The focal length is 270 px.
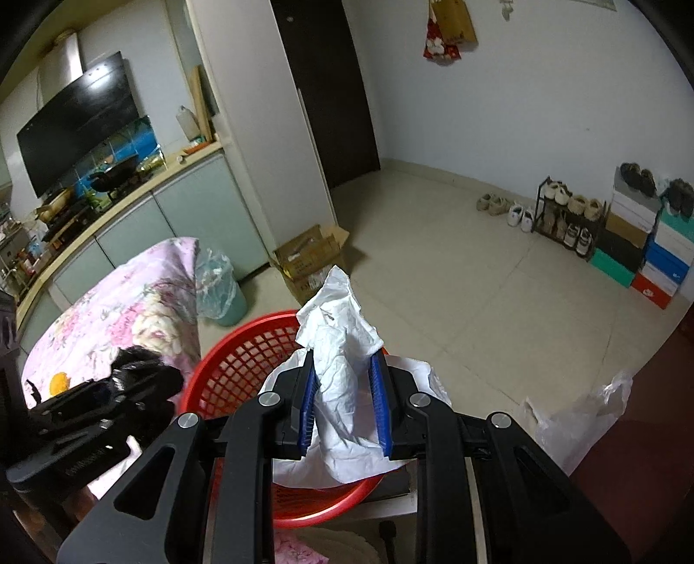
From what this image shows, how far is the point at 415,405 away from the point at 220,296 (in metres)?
1.183

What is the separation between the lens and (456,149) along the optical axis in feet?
5.296

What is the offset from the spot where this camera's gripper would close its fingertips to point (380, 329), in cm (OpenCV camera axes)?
(13.9, 13.8, 92.2)

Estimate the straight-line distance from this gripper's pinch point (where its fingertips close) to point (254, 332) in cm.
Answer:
17.0

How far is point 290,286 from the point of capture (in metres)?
1.189

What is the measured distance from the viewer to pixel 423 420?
0.221ft

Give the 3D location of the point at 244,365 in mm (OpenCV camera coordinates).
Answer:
(-111, 88, 272)

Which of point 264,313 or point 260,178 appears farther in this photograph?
point 264,313

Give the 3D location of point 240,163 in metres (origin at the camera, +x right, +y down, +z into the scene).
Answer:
(-0.412, -0.480, 0.922)

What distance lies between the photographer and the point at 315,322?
4.34 inches

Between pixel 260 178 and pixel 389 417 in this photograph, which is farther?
pixel 260 178

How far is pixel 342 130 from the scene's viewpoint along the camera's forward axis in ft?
6.370

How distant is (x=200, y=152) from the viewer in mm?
966

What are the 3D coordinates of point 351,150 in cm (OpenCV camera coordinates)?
(5.7, -115.6, 208.6)

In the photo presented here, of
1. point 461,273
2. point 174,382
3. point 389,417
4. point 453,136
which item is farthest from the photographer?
point 453,136

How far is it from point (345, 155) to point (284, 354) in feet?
7.048

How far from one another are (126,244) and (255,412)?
1335 millimetres

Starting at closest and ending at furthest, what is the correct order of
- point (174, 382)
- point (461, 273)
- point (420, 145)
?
point (174, 382)
point (461, 273)
point (420, 145)

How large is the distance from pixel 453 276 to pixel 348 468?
3.893ft

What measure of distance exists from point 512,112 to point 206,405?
1.816m

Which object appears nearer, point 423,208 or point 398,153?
point 423,208

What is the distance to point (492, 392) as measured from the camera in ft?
2.440

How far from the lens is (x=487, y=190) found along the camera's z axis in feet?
5.234

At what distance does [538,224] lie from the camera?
120.7cm

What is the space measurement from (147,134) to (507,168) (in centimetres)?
228.3

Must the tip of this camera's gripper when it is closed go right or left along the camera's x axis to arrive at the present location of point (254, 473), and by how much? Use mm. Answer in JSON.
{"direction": "left", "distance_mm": 21}

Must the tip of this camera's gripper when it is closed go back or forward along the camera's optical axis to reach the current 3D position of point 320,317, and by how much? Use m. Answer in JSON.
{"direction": "back", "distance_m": 0.019}
